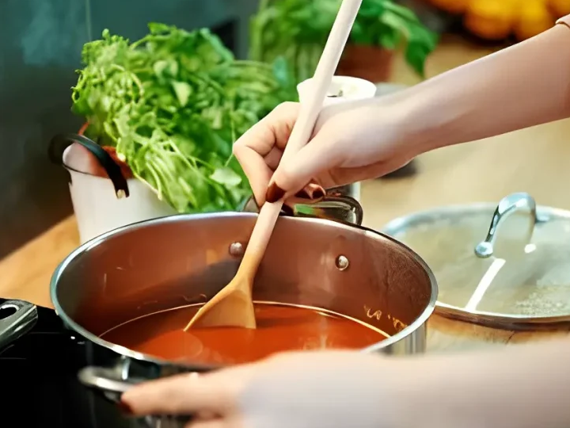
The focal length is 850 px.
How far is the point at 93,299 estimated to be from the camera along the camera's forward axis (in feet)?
2.46

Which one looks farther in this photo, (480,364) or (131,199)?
(131,199)

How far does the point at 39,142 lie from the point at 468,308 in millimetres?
570

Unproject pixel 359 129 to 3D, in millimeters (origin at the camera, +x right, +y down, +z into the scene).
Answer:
(66, -75, 754)

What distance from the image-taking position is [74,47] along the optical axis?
1112mm

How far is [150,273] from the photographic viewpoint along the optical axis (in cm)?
80

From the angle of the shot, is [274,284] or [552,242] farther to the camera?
[552,242]

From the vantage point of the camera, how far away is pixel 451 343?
849 millimetres

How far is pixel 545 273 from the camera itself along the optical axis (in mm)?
985

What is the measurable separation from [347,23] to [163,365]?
35 cm

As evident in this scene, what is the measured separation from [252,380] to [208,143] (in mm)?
595

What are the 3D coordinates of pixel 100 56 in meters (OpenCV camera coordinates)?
(-0.22, -0.19, 1.02)

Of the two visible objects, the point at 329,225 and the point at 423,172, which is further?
the point at 423,172

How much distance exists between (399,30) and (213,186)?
54 cm

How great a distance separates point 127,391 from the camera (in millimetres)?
489

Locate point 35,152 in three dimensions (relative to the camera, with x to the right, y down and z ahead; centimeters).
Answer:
(-31, -8, 107)

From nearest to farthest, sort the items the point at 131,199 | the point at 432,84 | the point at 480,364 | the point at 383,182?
the point at 480,364, the point at 432,84, the point at 131,199, the point at 383,182

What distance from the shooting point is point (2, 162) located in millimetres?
1017

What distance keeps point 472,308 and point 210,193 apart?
1.06 ft

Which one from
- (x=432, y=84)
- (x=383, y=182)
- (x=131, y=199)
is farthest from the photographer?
(x=383, y=182)

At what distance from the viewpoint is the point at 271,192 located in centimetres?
75

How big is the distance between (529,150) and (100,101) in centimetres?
79

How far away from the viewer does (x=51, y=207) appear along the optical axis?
112cm
